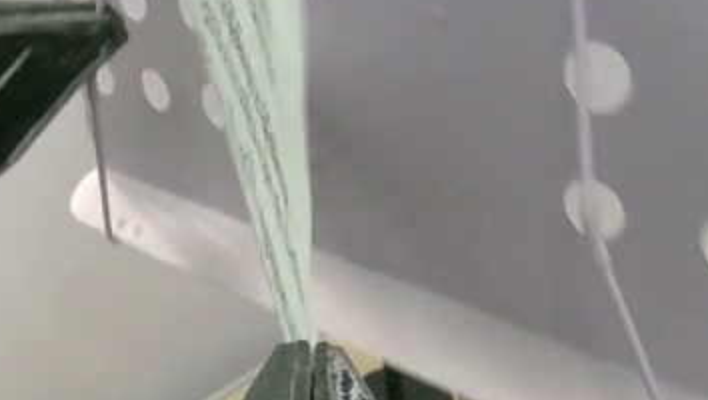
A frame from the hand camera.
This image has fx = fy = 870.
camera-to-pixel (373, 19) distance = 0.293 m.
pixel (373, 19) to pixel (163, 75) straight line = 0.135 m.
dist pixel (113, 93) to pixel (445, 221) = 0.202 m.
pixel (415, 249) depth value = 0.330 m.
